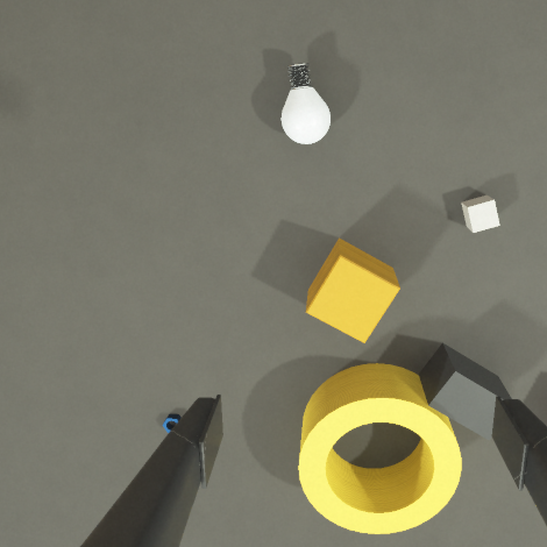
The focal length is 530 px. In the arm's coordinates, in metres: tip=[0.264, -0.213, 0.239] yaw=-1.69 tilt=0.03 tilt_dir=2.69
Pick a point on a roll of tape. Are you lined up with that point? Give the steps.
Roll of tape: pixel (379, 488)
Where the gripper would land: (343, 237)
Error right in the picture ~ 0.029 m
Error up in the picture ~ -0.192 m
Picture right, in the arm's axes = (cos(yaw), sin(yaw)) = (cos(-1.69), sin(-1.69)) = (-0.119, -0.993)
Picture up, in the arm's axes = (-sin(yaw), cos(yaw)) = (0.993, -0.119)
Move = error right * picture right + error up * picture up = 0.029 * (-0.119, -0.993) + (-0.192) * (0.993, -0.119) = (-0.194, -0.006) m
New position = tip + move = (0.264, -0.213) + (-0.194, -0.006) = (0.070, -0.219) m
Distance to move = sqrt((-0.194)**2 + (-0.006)**2) = 0.194 m
Lined up (within 0.02 m)? 0.194 >= 0.02, so no
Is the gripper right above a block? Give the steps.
Block: pixel (352, 291)
Where the gripper would land: (343, 237)
Error right in the picture ~ 0.005 m
Error up in the picture ~ -0.024 m
Picture right, in the arm's axes = (cos(yaw), sin(yaw)) = (cos(-1.69), sin(-1.69)) = (-0.119, -0.993)
Picture up, in the arm's axes = (-sin(yaw), cos(yaw)) = (0.993, -0.119)
Move = error right * picture right + error up * picture up = 0.005 * (-0.119, -0.993) + (-0.024) * (0.993, -0.119) = (-0.024, -0.002) m
New position = tip + move = (0.264, -0.213) + (-0.024, -0.002) = (0.240, -0.215) m
Distance to move = sqrt((-0.024)**2 + (-0.002)**2) = 0.024 m
Lined up (within 0.02 m)? 0.024 >= 0.02, so no
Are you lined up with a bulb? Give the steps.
Bulb: pixel (304, 108)
Where the gripper would land: (343, 237)
Error right in the picture ~ -0.025 m
Error up in the picture ~ 0.087 m
Picture right, in the arm's axes = (cos(yaw), sin(yaw)) = (cos(-1.69), sin(-1.69)) = (-0.119, -0.993)
Picture up, in the arm's axes = (-sin(yaw), cos(yaw)) = (0.993, -0.119)
Move = error right * picture right + error up * picture up = -0.025 * (-0.119, -0.993) + 0.087 * (0.993, -0.119) = (0.089, 0.014) m
New position = tip + move = (0.264, -0.213) + (0.089, 0.014) = (0.353, -0.199) m
Distance to move = sqrt(0.089**2 + 0.014**2) = 0.090 m
Lined up (within 0.02 m)? 0.090 >= 0.02, so no
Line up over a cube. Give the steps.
Cube: pixel (481, 213)
Where the gripper would land: (343, 237)
Error right in the picture ~ 0.088 m
Error up in the picture ~ 0.021 m
Picture right, in the arm's axes = (cos(yaw), sin(yaw)) = (cos(-1.69), sin(-1.69)) = (-0.119, -0.993)
Picture up, in the arm's axes = (-sin(yaw), cos(yaw)) = (0.993, -0.119)
Move = error right * picture right + error up * picture up = 0.088 * (-0.119, -0.993) + 0.021 * (0.993, -0.119) = (0.010, -0.090) m
New position = tip + move = (0.264, -0.213) + (0.010, -0.090) = (0.274, -0.303) m
Distance to move = sqrt(0.010**2 + (-0.090)**2) = 0.091 m
Lined up before the move (within 0.02 m)? 0.091 >= 0.02, so no
